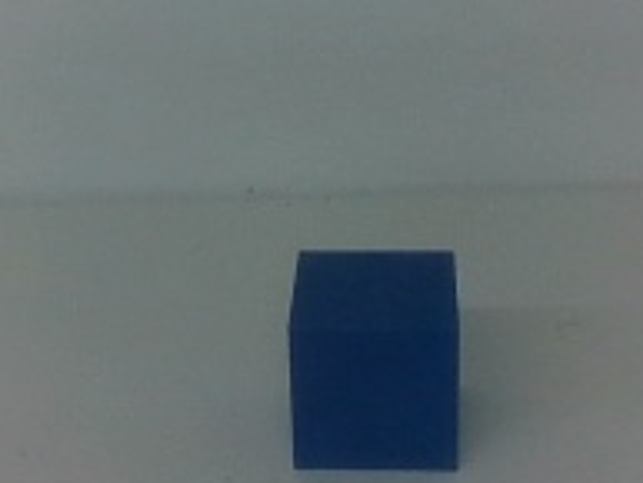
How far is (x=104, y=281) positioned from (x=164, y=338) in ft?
0.171

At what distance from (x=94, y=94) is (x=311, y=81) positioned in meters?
0.089

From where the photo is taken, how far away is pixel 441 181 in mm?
632

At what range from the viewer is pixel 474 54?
607mm

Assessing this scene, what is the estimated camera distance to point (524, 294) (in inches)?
21.84

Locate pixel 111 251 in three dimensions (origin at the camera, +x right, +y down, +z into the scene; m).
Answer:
(-0.083, 0.004, 0.593)

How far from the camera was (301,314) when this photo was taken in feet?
1.452

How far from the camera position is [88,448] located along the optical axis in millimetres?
469

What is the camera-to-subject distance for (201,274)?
57.4cm

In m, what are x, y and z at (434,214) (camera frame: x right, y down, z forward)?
(0.046, -0.011, 0.616)

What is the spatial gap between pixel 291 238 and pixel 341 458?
0.530 ft

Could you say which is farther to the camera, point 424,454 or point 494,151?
point 494,151

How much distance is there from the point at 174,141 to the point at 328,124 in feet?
0.211

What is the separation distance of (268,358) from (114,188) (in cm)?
15.0

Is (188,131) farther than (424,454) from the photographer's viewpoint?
Yes

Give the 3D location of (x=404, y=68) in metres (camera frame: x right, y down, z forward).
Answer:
(0.034, -0.070, 0.610)

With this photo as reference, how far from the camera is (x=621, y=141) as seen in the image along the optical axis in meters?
0.625

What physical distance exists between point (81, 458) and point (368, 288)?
10.3 cm

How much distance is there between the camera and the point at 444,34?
23.77 inches

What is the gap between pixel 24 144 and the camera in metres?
0.626
